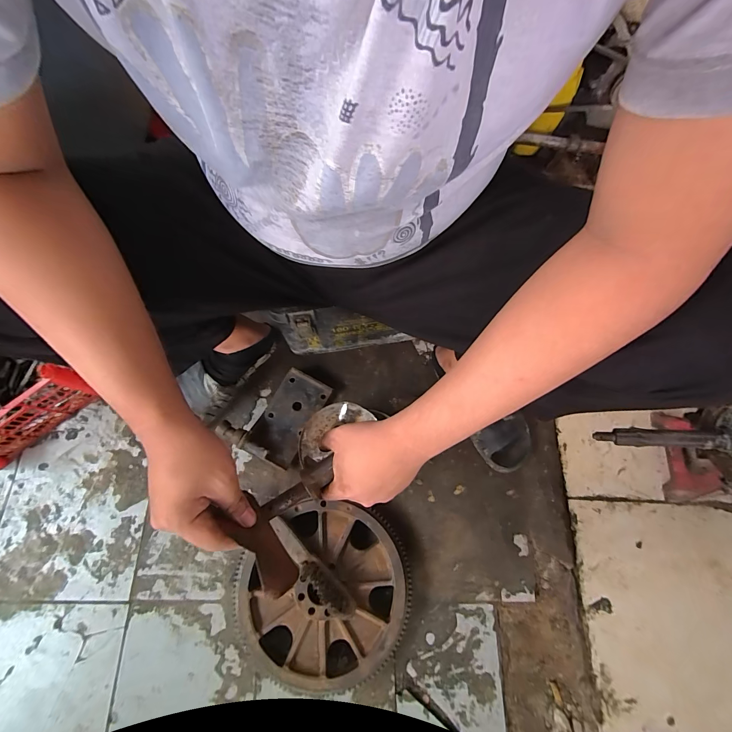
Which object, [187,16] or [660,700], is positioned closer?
[187,16]

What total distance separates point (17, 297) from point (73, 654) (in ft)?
2.259

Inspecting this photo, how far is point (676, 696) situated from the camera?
0.545 metres

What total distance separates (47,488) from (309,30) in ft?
2.944

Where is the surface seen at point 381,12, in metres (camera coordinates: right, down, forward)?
(0.007, -0.154, 0.143)

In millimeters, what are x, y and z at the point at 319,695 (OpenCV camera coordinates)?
(-76, 542, 538)

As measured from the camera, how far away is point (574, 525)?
65.7 centimetres

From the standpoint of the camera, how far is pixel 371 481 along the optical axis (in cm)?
34.4

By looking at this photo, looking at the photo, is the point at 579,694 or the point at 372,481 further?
the point at 579,694

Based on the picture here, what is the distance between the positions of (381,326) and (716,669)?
32.95 inches

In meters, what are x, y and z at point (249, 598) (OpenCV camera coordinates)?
(-0.203, 0.407, 0.573)

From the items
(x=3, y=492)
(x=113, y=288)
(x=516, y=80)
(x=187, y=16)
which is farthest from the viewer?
(x=3, y=492)

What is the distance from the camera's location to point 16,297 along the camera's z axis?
0.251m

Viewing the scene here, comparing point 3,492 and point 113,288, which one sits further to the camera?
point 3,492

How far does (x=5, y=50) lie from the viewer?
179mm

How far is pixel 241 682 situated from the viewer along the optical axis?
56.8cm

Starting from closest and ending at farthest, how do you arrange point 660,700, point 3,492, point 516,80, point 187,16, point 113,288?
point 187,16, point 516,80, point 113,288, point 660,700, point 3,492

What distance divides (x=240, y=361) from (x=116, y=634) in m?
0.533

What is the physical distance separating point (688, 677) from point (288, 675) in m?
0.674

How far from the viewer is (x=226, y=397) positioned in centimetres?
71.5

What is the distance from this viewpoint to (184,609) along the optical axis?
59.9cm

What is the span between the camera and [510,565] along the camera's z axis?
625 mm

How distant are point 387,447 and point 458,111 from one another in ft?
0.898
